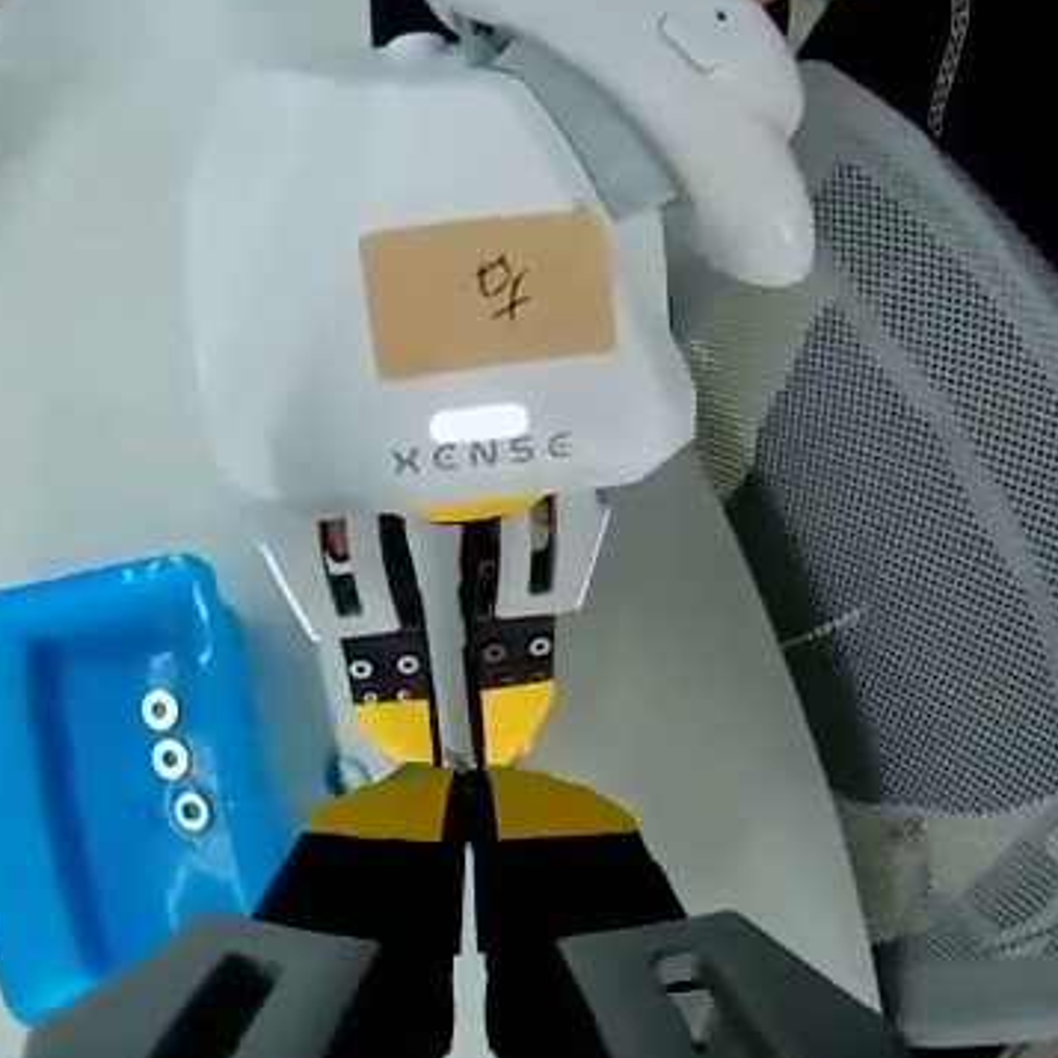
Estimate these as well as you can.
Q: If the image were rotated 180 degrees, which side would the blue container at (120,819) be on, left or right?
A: right
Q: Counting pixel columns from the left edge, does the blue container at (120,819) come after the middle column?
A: no
